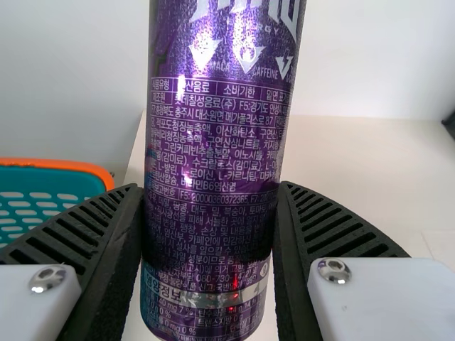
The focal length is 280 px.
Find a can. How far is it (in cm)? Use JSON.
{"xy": [214, 142], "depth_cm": 9.0}
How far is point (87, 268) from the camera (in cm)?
7.5
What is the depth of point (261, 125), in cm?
9.3
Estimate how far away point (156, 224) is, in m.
0.101
